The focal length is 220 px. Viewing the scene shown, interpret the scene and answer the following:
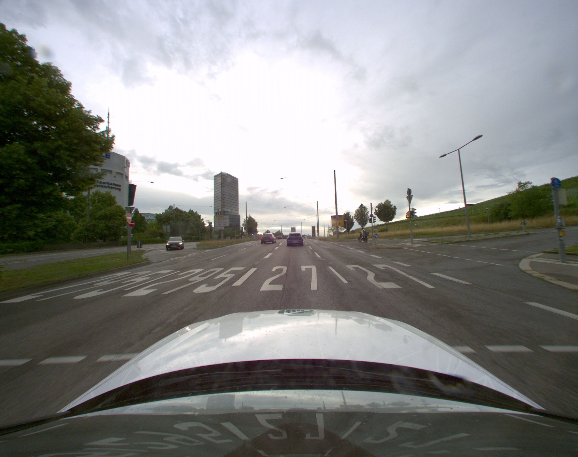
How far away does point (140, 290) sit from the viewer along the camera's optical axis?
6238mm

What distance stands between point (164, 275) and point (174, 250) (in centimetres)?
1689

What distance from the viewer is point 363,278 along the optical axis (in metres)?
6.66

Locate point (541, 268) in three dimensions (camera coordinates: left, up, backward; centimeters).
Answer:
(-826, -135, -718)

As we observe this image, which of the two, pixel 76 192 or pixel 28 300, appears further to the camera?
pixel 76 192

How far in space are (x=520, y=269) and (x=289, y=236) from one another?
16.4 meters

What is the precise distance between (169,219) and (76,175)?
61.3 meters

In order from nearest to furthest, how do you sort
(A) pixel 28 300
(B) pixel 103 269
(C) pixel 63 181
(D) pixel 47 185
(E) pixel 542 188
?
(A) pixel 28 300
(D) pixel 47 185
(C) pixel 63 181
(B) pixel 103 269
(E) pixel 542 188

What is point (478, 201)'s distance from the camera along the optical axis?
62.4 feet

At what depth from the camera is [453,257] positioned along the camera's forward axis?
10820mm

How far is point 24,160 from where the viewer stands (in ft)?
22.8

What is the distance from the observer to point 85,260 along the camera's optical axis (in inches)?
635

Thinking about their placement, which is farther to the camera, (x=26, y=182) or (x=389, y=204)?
(x=389, y=204)

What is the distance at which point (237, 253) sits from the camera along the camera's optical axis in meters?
16.3

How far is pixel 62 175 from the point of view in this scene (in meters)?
8.42

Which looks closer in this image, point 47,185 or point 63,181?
point 47,185

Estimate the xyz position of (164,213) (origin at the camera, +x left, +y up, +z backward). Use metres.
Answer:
(37.45, 3.90, -62.71)

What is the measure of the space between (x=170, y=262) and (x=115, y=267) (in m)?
2.98

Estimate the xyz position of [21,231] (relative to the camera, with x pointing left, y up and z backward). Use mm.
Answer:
(11402, -199, -9072)

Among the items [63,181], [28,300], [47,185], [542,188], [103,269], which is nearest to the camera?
[28,300]

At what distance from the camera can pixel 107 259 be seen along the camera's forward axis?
1594cm

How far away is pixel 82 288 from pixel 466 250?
17.8m

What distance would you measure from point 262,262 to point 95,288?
6.13 meters
